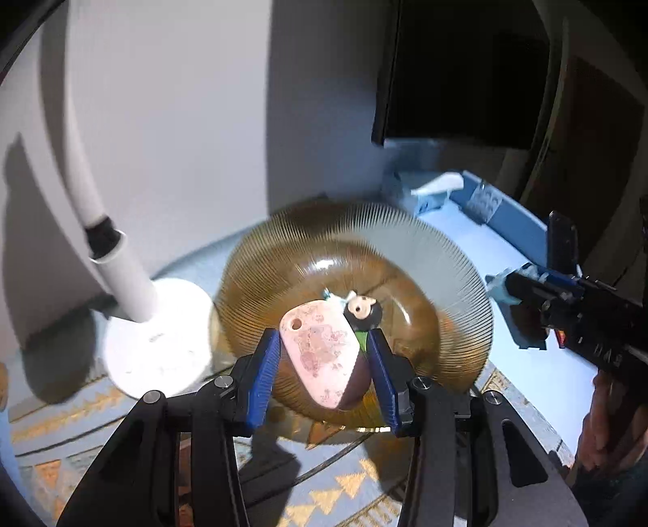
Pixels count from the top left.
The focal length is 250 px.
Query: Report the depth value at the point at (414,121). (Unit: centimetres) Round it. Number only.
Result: 25
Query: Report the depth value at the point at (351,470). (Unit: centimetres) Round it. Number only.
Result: 17
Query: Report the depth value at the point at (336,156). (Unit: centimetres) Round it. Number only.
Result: 35
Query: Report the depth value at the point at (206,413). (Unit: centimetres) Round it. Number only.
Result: 6
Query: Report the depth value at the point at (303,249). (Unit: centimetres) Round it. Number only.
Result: 32
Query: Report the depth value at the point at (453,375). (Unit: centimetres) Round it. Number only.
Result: 19
